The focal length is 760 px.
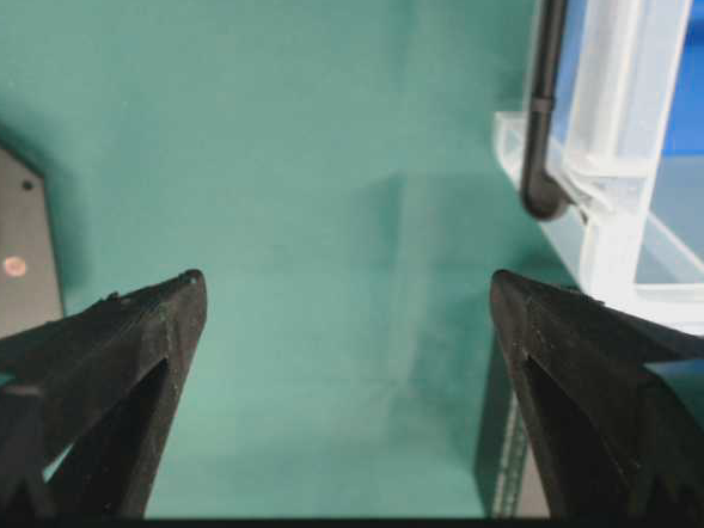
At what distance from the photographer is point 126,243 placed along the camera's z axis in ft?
1.347

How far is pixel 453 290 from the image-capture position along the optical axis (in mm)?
441

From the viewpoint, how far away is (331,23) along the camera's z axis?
0.369 m

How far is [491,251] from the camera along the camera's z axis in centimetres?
43.2

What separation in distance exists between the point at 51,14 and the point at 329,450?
0.298 metres

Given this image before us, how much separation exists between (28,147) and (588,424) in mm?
335

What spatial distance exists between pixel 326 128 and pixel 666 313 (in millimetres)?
196

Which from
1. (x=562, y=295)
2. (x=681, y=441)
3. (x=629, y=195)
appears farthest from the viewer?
(x=629, y=195)

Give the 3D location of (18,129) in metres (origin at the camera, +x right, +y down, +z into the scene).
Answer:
(-0.168, -0.068, 0.378)

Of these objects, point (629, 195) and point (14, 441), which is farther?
point (629, 195)

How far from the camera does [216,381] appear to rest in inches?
17.87

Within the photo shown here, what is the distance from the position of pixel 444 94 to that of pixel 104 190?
183mm

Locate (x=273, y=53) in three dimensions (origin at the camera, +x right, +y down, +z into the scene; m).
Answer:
(-0.039, -0.104, 0.373)

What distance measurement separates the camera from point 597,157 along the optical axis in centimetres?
24.1

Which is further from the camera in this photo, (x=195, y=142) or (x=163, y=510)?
(x=163, y=510)

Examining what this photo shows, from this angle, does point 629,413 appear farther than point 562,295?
No

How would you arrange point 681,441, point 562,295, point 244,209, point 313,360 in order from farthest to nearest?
point 313,360
point 244,209
point 562,295
point 681,441

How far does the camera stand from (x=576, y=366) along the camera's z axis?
114 millimetres

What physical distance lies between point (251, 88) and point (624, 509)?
11.88 inches

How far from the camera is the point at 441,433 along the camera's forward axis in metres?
0.486

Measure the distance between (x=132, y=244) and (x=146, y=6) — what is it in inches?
4.94

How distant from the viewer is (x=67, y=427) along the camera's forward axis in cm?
10.1

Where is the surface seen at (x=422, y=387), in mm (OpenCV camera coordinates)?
(43, 76, 469)
